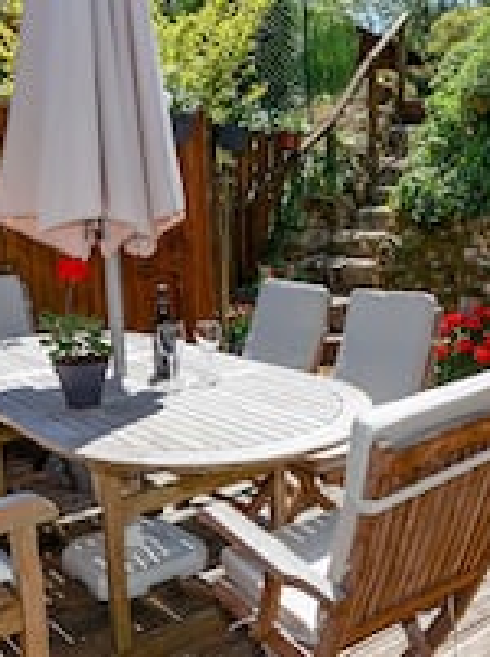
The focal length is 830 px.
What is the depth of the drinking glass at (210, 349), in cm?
352.1
